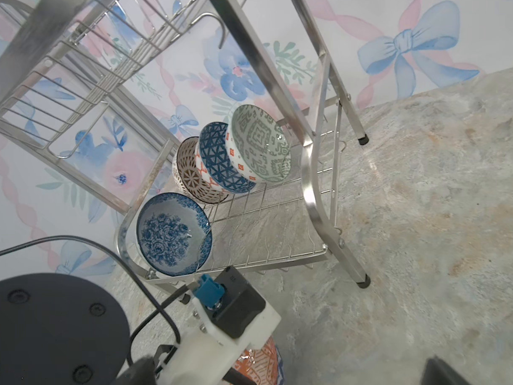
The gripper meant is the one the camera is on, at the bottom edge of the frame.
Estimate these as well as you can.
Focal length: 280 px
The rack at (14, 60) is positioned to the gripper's left.
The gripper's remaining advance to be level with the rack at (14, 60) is 12.5 cm.
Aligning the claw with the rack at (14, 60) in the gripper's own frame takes 15.7 cm to the left and 8.8 cm up.
